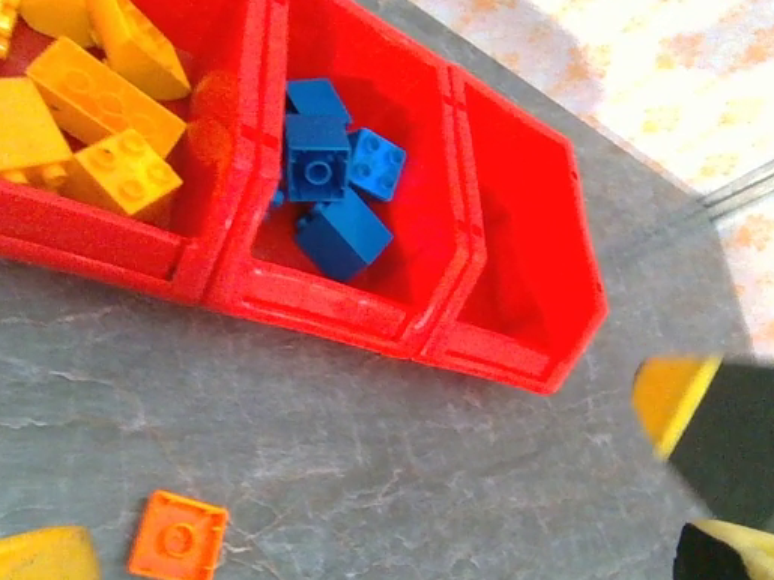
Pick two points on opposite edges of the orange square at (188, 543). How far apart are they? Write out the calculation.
Actual size ~ 3.3 cm
Edge pixels: (139, 529), (218, 552)
Size in the image = sqrt((218 - 139)**2 + (552 - 529)**2) = 82 px
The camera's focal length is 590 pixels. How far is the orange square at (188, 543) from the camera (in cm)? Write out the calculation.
Distance = focal length * actual size / size in the image = 590 * 3.3 / 82 = 23.7 cm
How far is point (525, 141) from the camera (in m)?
0.411
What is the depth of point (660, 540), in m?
0.459
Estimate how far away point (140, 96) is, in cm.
28.0
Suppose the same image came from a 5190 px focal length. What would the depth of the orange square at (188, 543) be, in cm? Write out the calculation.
Distance = focal length * actual size / size in the image = 5190 * 3.3 / 82 = 208.9 cm
